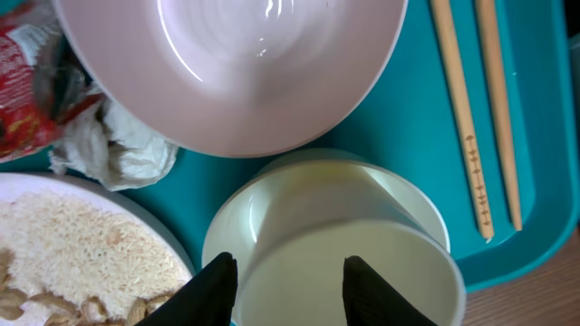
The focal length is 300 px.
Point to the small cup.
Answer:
(344, 244)

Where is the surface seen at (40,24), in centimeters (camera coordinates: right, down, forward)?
(-11.1, -6.2, 13.0)

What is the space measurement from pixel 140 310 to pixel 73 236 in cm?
7.0

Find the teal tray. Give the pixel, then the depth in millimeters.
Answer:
(548, 108), 147 millimeters

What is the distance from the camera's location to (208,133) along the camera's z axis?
12.5 centimetres

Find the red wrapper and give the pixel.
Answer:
(22, 81)

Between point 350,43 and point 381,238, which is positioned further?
point 350,43

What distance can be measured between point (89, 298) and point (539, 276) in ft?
1.04

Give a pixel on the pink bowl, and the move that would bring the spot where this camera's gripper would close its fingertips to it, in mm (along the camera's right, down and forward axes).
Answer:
(235, 62), offset (-27, -84, 52)

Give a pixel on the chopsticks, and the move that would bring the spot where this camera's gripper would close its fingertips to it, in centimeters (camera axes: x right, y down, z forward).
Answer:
(464, 118), offset (9.5, -5.8, 6.3)

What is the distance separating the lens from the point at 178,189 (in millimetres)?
180

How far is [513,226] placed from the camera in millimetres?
187

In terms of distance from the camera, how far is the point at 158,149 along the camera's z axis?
0.14 m

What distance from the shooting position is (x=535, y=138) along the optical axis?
16.0 centimetres

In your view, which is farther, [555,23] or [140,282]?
[140,282]

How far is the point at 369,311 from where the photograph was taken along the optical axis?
0.223ft

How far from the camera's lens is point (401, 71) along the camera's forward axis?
152 millimetres

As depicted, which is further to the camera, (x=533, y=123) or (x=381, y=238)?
(x=533, y=123)

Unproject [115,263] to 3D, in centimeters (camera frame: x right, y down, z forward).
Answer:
(-11.5, 6.6, 19.1)

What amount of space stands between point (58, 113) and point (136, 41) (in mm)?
43

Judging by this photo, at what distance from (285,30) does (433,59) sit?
7.6 centimetres

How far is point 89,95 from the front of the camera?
0.13 meters
